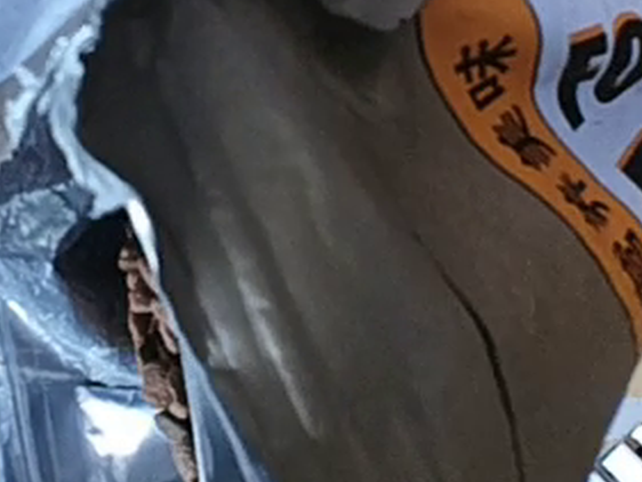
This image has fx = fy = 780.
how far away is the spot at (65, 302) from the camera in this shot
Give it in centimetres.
14.7
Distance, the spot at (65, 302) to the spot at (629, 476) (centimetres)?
31.9
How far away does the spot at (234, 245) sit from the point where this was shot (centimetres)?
8.3
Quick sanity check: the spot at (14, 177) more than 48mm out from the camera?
yes
